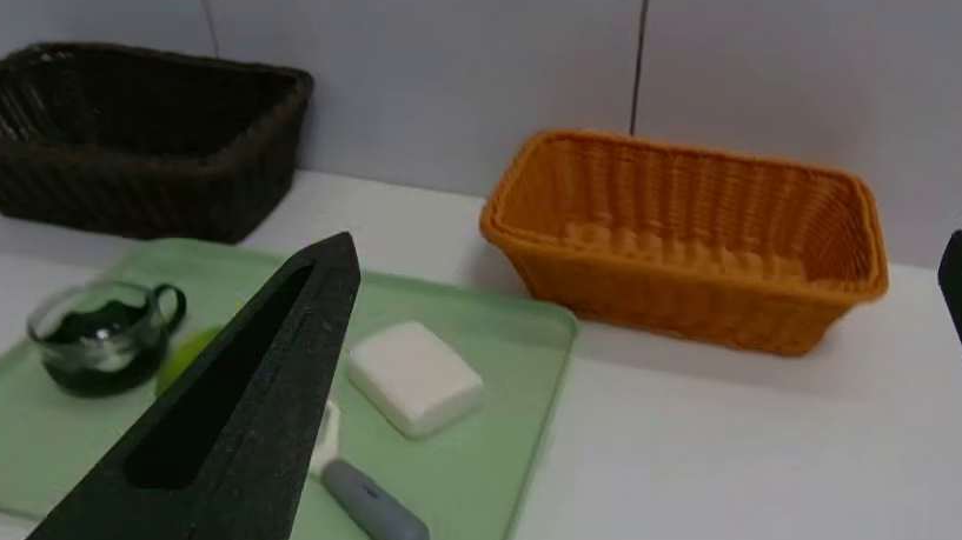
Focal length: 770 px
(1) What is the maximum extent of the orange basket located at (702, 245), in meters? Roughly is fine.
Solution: close to 0.29 m
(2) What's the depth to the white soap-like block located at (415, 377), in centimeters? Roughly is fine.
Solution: Roughly 51 cm from the viewpoint.
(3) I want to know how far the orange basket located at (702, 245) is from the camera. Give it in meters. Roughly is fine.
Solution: Approximately 0.69 m.
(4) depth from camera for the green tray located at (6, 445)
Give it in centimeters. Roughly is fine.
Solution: 47 cm from the camera.
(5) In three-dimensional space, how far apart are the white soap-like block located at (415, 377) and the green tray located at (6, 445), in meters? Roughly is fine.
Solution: My estimate is 0.26 m.
